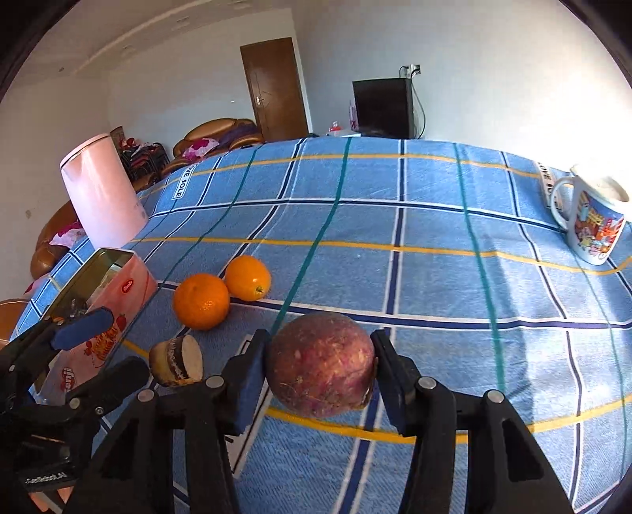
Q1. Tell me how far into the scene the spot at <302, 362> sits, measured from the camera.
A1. 8.7 cm.

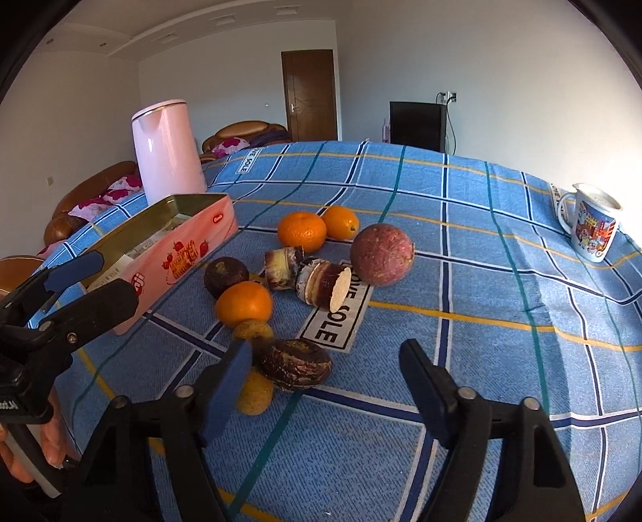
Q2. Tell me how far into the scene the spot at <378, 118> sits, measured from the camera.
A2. 240.9 cm.

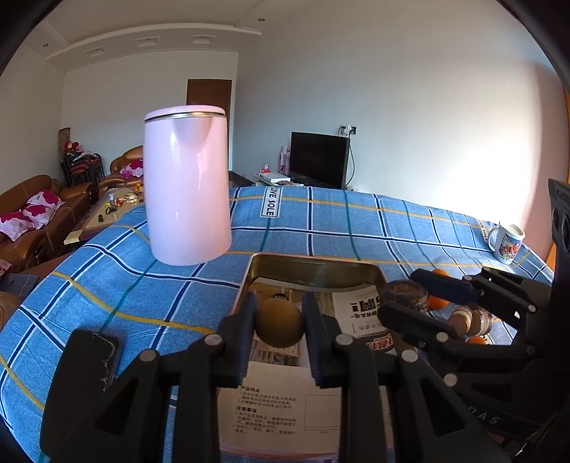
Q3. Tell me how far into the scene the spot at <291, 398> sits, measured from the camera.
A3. 14.0 cm.

